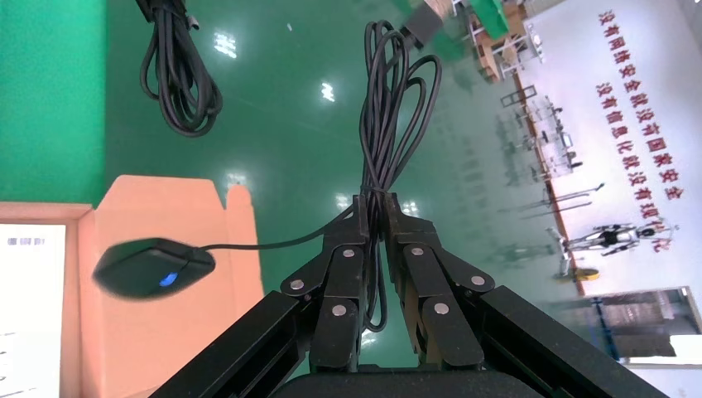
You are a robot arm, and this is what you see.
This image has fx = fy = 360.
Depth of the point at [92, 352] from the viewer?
Roughly 410 mm.
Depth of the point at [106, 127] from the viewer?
Roughly 527 mm.
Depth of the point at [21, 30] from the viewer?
Roughly 474 mm.
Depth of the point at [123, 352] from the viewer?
Roughly 411 mm.
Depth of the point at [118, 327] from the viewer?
Roughly 414 mm.
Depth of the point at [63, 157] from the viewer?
Roughly 475 mm.
